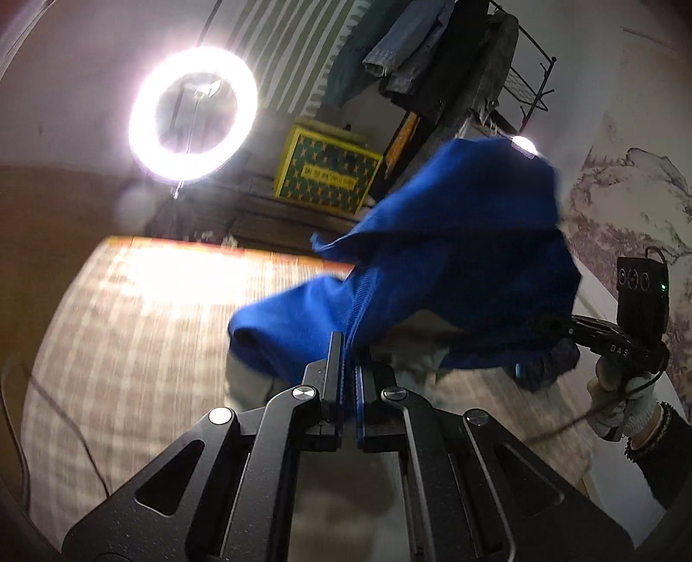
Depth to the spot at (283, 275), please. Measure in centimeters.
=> Its depth is about 47.2 centimeters.
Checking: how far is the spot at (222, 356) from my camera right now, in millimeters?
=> I'd say 303 millimeters.
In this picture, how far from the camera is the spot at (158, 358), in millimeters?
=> It's roughly 256 millimeters from the lens.
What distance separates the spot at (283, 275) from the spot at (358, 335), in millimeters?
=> Straight line: 377 millimeters.
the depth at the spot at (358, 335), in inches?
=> The depth is 4.5 inches.
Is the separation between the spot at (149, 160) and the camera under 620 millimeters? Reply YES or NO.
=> YES
